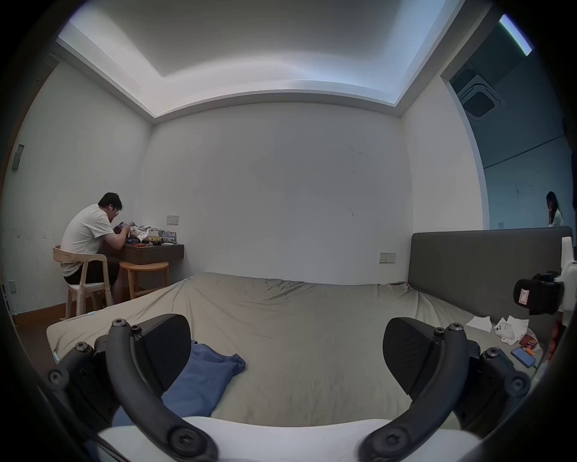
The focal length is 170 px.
**I'd like to know the distance between the spot at pixel [210, 106] and the spot at pixel [271, 183]. (Unit: cm)**
128cm

**The spot at pixel [271, 233] is how far from the camera, in cm?**
149cm

**What's the straight distance from the spot at pixel [194, 364] over to the spot at pixel [164, 281], in cm?**
114cm

**Depth to the spot at pixel [271, 183], please. (Unit: cm)**
151cm

**Where along the depth axis is the spot at pixel [194, 364], counting from the camera, in cm?**
34cm

**I want to know how far the spot at pixel [210, 106] is from the camera. (Unit: cm)**
152cm

